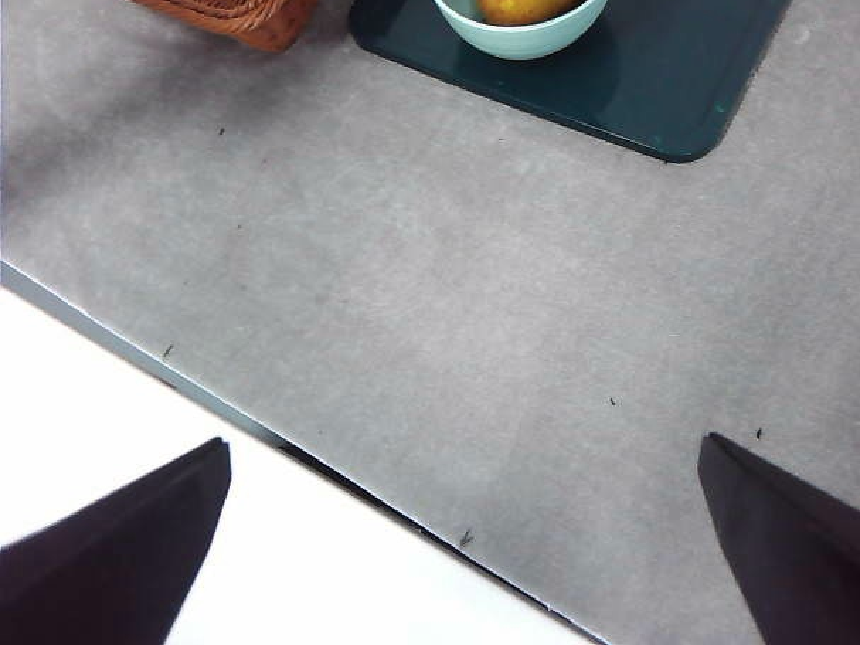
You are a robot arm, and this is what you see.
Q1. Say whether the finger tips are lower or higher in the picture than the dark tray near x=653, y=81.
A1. lower

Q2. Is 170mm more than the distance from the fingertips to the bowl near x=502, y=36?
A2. no

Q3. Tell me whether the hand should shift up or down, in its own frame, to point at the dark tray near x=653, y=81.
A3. up

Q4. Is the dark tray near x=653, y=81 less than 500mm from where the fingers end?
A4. yes

